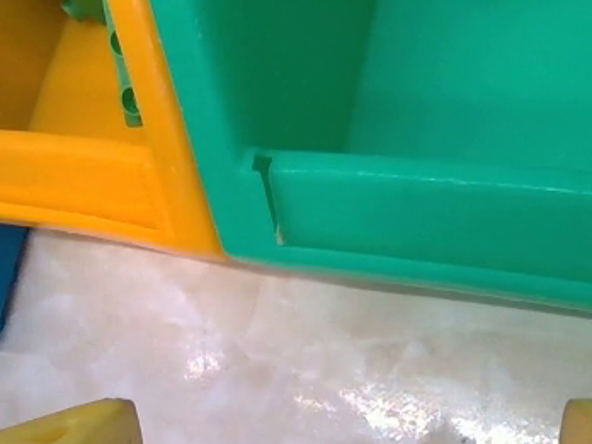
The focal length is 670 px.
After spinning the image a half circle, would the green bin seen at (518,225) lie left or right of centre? Left.
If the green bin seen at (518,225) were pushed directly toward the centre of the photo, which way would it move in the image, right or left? Left.
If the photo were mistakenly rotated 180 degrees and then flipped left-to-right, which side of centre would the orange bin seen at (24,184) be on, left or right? Left.
